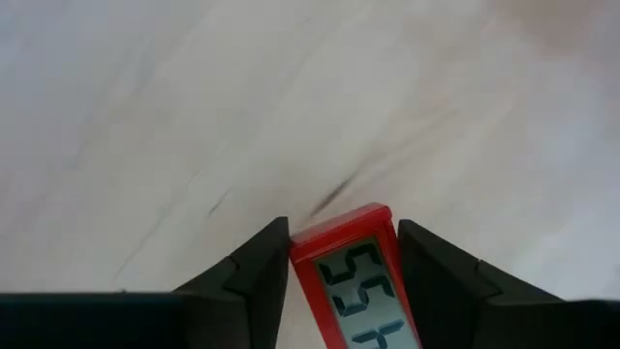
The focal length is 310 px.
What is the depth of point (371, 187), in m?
0.145
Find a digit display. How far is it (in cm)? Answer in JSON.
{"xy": [354, 276], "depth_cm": 9.6}
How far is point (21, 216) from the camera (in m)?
0.131
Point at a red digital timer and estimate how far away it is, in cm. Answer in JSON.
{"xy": [341, 222], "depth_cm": 10.0}
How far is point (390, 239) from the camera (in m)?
0.097
